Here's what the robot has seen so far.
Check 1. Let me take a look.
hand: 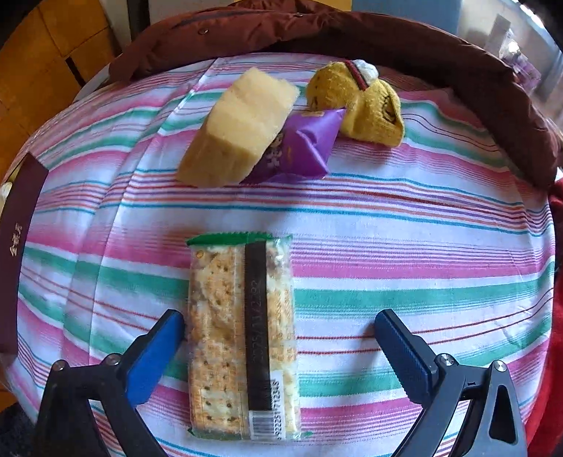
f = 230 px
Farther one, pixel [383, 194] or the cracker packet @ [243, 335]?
pixel [383, 194]

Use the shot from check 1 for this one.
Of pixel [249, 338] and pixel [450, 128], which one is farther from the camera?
pixel [450, 128]

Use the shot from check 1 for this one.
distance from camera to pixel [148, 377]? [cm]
roughly 6.2cm

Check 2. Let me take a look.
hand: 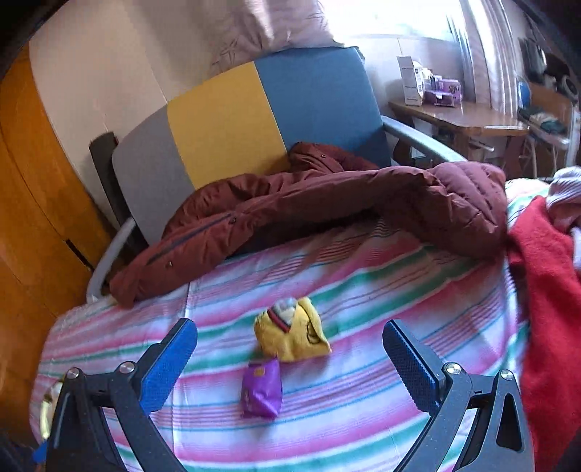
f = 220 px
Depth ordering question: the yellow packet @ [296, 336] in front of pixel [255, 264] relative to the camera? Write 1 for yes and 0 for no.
1

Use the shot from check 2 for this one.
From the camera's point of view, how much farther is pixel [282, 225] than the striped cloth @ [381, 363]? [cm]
roughly 13.5cm

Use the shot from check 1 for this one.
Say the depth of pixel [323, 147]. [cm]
roughly 11.6cm

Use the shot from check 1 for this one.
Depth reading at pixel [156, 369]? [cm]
roughly 7.0cm

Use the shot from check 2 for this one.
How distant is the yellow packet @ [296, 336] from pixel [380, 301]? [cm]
roughly 10.4cm

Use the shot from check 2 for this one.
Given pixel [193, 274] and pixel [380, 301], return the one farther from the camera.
pixel [193, 274]

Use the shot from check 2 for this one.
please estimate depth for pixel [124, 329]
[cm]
roughly 32.2cm

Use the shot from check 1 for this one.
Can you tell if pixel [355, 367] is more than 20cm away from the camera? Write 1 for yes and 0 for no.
0

